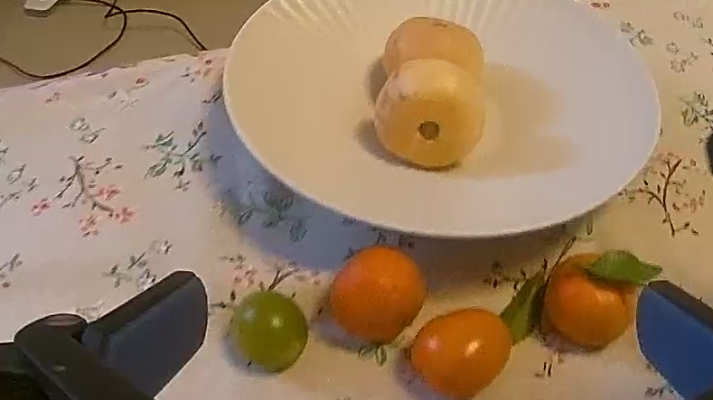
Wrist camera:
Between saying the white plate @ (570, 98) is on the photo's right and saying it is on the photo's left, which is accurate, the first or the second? the first
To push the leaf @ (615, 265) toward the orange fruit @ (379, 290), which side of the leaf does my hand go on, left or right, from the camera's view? right
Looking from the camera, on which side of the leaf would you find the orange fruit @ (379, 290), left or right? left
